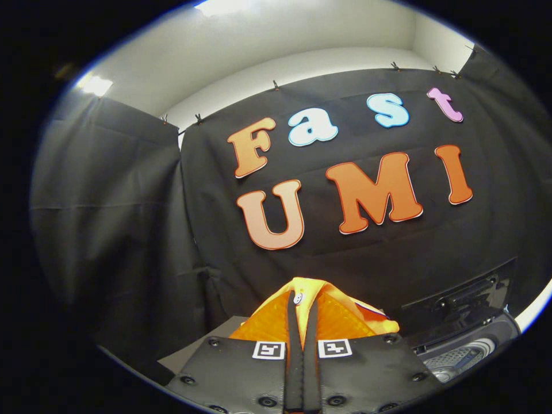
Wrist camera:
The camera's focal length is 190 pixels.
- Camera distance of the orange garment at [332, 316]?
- approximately 0.086 meters
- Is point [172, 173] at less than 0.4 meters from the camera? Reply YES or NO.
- NO
